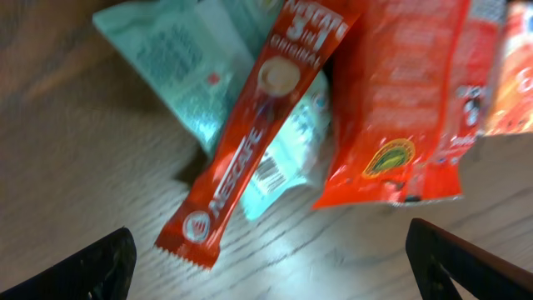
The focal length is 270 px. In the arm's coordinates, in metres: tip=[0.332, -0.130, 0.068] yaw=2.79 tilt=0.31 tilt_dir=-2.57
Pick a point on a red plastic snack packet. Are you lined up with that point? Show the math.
Red plastic snack packet: at (415, 54)
Where the gripper would land: (244, 191)
Error right in the picture ≈ 0.081 m
Error up in the picture ≈ 0.073 m
Picture right, in the arm's axes = (cos(yaw), sin(yaw)) = (cos(2.79), sin(2.79)) = (-0.939, 0.344)
Picture up, in the arm's axes = (-sin(yaw), cos(yaw)) = (-0.344, -0.939)
Move = error right × picture right + error up × picture up = 0.081 × (-0.939, 0.344) + 0.073 × (-0.344, -0.939) = (-0.101, -0.041) m
Goal = tip + move = (0.332, -0.130) + (-0.101, -0.041) = (0.231, -0.171) m
Distance to move = √((-0.101)² + (-0.041)²) = 0.109 m
Lined up (within 0.02 m)? 0.109 ≥ 0.02, so no
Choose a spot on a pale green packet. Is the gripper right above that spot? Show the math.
Pale green packet: at (178, 38)
Where the gripper would land: (244, 191)
Error right in the picture ≈ -0.030 m
Error up in the picture ≈ 0.079 m
Picture right, in the arm's axes = (cos(yaw), sin(yaw)) = (cos(2.79), sin(2.79)) = (-0.939, 0.344)
Picture up, in the arm's axes = (-sin(yaw), cos(yaw)) = (-0.344, -0.939)
Move = error right × picture right + error up × picture up = -0.030 × (-0.939, 0.344) + 0.079 × (-0.344, -0.939) = (0.001, -0.085) m
Goal = tip + move = (0.332, -0.130) + (0.001, -0.085) = (0.333, -0.215) m
Distance to move = √(0.001² + (-0.085)²) = 0.085 m
Lined up (within 0.02 m)? 0.085 ≥ 0.02, so no
